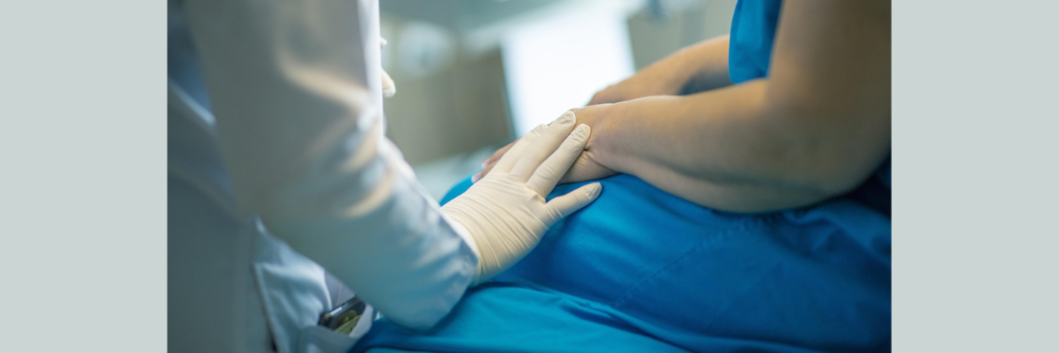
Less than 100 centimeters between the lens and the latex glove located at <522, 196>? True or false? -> true
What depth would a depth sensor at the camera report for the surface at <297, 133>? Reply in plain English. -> I'd say 42 centimeters.
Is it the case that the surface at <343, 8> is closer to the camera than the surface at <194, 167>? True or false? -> true
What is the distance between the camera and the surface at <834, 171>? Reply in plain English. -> 46 centimeters from the camera.
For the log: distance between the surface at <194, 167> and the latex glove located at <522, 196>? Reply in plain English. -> 28 centimeters
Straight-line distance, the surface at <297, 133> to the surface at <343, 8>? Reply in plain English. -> Roughly 9 centimeters.
